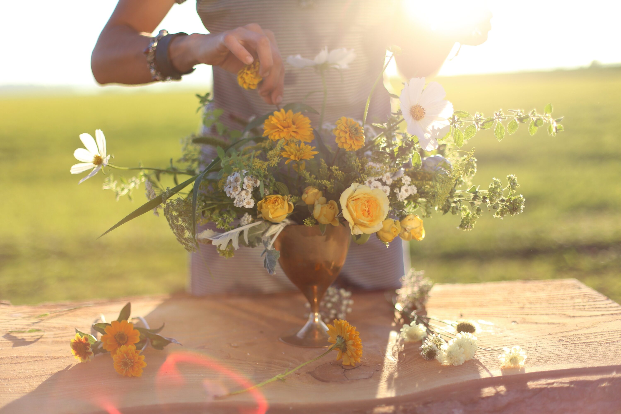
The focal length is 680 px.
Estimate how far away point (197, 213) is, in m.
0.78
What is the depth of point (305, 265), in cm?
80.7
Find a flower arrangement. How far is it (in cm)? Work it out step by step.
Pixel: (324, 169)
Endpoints: (82, 181), (559, 128)
Size in pixels = sqrt((559 - 82)^2 + (181 - 128)^2) = 480 px
True size: about 54.6 cm
Distance from the camera = focal length * true size / size in pixels = 680 * 54.6 / 480 = 77.3 cm
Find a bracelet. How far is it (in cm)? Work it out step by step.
Pixel: (162, 58)
Endpoints: (159, 30), (164, 80)
Size in pixels = sqrt((164 - 159)^2 + (80 - 30)^2) = 50 px
True size: about 6.6 cm
Distance from the camera = focal length * true size / size in pixels = 680 * 6.6 / 50 = 89.8 cm
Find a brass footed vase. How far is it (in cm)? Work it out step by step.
Pixel: (312, 272)
Endpoints: (308, 346), (315, 226)
Size in pixels = sqrt((315 - 308)^2 + (346 - 226)^2) = 120 px
True size: about 14.4 cm
Distance from the camera = focal length * true size / size in pixels = 680 * 14.4 / 120 = 81.6 cm
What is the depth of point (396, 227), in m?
0.76
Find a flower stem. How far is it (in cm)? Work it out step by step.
Pixel: (280, 375)
Endpoints: (223, 396), (336, 345)
Size in pixels = sqrt((336 - 223)^2 + (396 - 345)^2) = 124 px
True size: about 13.9 cm
Distance from the camera = focal length * true size / size in pixels = 680 * 13.9 / 124 = 76.2 cm
